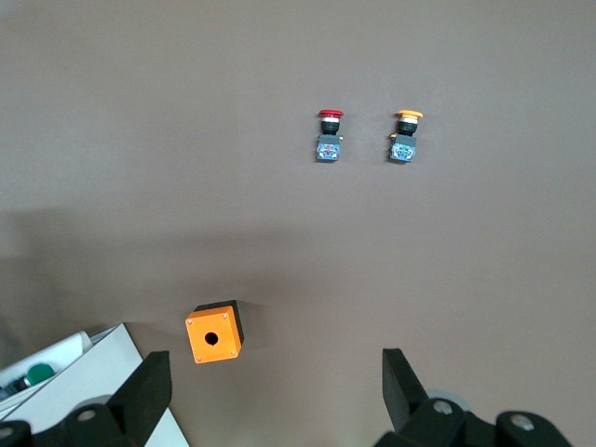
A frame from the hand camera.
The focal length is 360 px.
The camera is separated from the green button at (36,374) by 21.4 inches.
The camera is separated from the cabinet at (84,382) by 19.8 inches.
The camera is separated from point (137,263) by 24.8 inches.
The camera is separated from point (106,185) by 24.2 inches.
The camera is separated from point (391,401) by 5.2 inches.
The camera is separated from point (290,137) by 23.2 inches.
